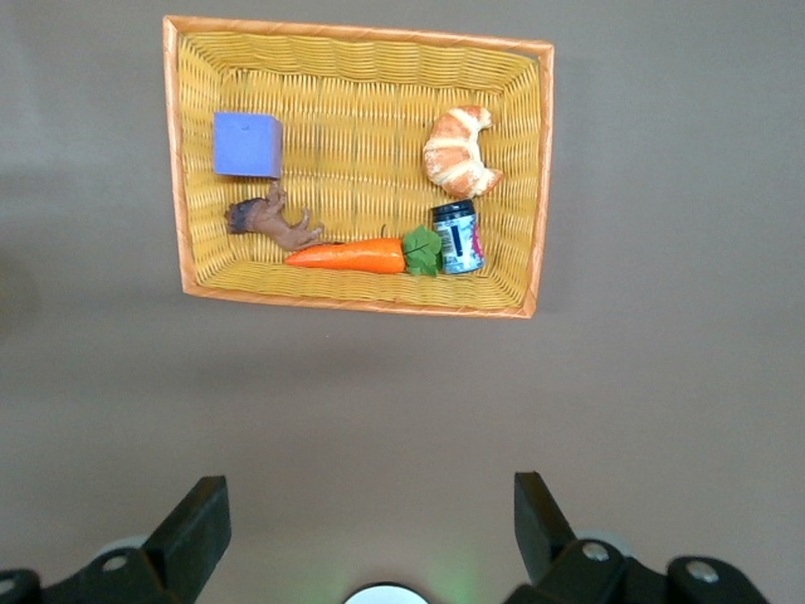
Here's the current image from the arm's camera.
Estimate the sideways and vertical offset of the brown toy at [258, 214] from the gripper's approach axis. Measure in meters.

left: 0.151m, then up: 0.115m

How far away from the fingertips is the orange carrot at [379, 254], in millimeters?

about 405mm

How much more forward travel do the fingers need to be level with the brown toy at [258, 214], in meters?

about 0.400m

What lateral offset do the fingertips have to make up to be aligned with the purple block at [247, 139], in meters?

left: 0.149m

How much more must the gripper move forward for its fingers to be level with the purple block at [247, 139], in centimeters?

about 36.2cm

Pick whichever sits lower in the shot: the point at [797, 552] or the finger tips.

the point at [797, 552]

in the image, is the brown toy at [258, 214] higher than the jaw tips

yes

